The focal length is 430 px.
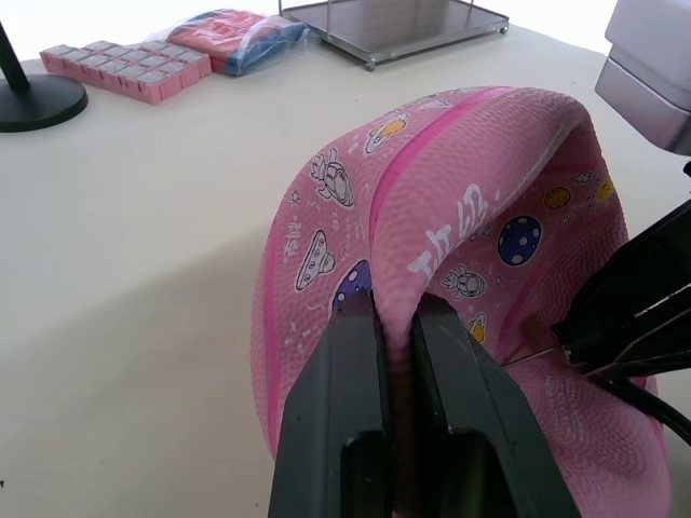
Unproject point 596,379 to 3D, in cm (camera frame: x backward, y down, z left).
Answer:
(-15.4, 4.5, -9.0)

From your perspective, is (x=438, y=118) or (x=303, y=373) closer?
(x=303, y=373)

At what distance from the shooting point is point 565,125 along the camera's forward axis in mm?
111

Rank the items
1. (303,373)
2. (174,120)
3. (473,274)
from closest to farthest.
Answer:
(303,373) < (473,274) < (174,120)

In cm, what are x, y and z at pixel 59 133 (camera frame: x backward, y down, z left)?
(-36.2, -10.5, 24.8)

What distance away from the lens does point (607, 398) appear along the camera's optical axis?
151 mm

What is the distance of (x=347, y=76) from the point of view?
483 mm

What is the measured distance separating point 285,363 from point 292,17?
55.8 centimetres

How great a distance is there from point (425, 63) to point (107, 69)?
35.4 centimetres

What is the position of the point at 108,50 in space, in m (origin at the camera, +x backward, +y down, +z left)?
(-0.449, -0.219, 0.255)

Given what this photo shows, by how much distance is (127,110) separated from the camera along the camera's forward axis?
0.398 m

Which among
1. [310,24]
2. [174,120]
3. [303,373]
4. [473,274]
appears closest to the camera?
[303,373]

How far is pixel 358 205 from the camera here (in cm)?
9.9

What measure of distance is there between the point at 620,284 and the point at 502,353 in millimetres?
49

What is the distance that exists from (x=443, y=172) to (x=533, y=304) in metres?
0.107

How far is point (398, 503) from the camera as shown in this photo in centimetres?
7.0

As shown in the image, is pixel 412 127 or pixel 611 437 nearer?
pixel 412 127

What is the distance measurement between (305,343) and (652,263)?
12.0 centimetres

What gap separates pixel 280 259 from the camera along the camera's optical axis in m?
0.138

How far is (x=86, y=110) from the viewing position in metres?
0.394

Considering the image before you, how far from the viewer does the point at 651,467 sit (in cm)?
13.4

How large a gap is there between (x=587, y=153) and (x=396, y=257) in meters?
0.102

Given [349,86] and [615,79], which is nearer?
[615,79]
